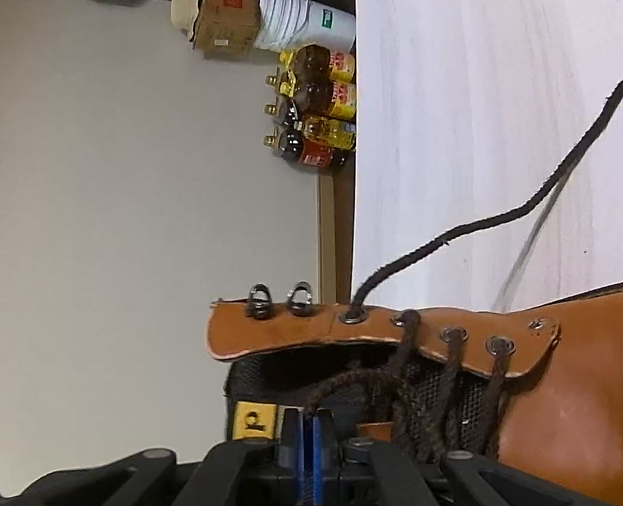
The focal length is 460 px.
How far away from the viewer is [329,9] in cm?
183.8

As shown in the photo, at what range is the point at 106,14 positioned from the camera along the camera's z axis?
1737 mm

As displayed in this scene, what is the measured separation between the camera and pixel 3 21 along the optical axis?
1541 millimetres

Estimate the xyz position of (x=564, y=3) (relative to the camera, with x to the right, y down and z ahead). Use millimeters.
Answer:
(151, -158, 215)

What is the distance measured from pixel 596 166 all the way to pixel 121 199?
168.1 cm

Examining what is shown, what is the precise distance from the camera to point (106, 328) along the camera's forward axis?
1530 millimetres

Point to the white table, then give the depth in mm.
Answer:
(516, 54), 256 mm

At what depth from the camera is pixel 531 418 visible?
127 mm

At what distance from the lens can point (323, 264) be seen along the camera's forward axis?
1.929 meters

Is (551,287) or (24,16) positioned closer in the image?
(551,287)

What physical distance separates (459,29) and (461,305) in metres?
0.213

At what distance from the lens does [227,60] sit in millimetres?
1902

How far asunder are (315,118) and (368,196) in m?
1.383

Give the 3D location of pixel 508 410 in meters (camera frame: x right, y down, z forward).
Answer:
(0.063, 0.048, 0.128)

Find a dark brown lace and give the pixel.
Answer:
(449, 391)

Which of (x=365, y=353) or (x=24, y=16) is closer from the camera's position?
(x=365, y=353)

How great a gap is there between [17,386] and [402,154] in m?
1.598

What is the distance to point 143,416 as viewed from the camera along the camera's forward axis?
153.1 cm

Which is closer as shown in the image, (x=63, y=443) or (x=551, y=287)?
(x=551, y=287)
